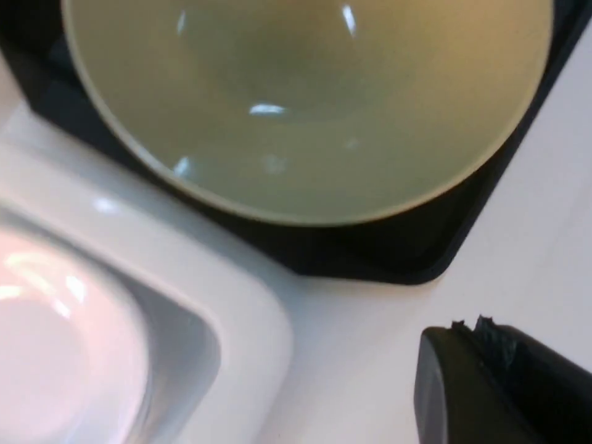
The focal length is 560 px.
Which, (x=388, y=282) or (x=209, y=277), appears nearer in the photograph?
(x=209, y=277)

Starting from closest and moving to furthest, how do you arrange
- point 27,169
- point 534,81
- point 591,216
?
1. point 27,169
2. point 534,81
3. point 591,216

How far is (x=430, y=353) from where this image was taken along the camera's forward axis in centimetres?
11.2

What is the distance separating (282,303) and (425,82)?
0.14 meters

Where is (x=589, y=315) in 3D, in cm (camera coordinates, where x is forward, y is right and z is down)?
(32.5, 16.4, 5.3)

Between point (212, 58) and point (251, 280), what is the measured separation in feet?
0.59

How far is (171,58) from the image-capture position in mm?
299

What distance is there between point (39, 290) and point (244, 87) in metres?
0.16

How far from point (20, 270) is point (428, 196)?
180mm

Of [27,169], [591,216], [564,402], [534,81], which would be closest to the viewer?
[564,402]

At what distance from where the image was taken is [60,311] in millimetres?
236

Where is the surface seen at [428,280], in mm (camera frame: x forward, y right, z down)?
(317, 74, 33)

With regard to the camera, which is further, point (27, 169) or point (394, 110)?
point (394, 110)

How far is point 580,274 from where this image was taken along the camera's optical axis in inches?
12.91

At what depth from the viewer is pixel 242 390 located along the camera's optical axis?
0.18m

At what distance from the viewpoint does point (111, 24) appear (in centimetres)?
26.9

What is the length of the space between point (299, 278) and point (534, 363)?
0.709 feet

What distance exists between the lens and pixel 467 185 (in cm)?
32.5

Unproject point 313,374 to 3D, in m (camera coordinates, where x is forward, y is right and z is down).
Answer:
(0.308, 0.010, 0.084)

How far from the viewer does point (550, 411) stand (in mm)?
92

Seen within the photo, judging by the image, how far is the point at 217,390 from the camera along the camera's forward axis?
0.577 ft

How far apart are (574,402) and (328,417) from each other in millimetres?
229

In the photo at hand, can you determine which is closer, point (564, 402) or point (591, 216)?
point (564, 402)
